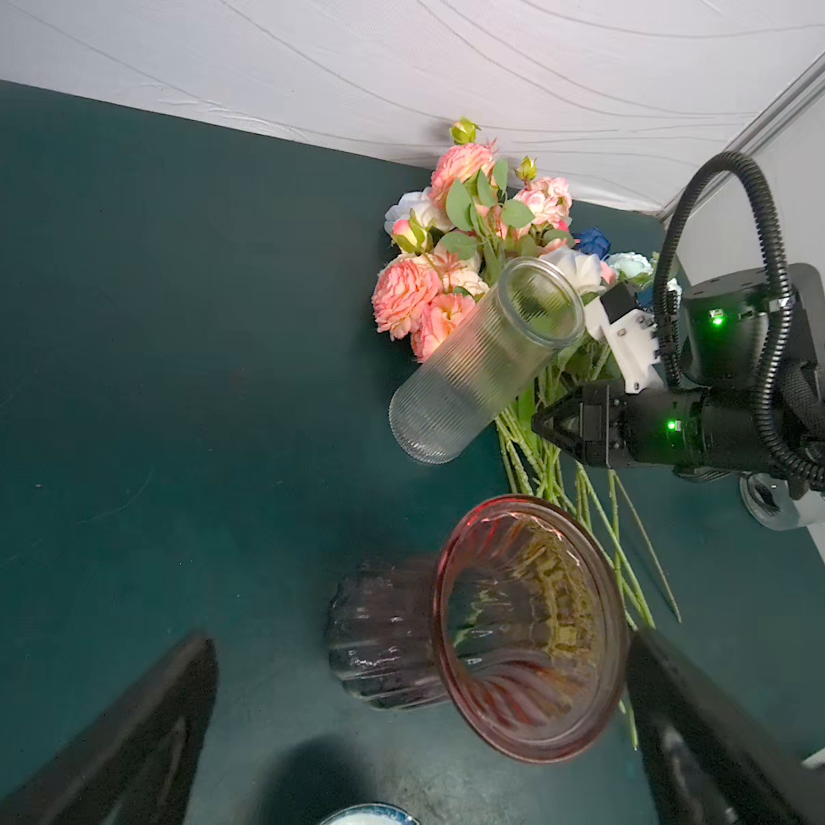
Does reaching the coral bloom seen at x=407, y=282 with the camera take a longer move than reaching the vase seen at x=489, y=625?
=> yes
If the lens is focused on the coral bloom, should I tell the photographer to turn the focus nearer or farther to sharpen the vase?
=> nearer
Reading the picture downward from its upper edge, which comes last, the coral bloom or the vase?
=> the vase
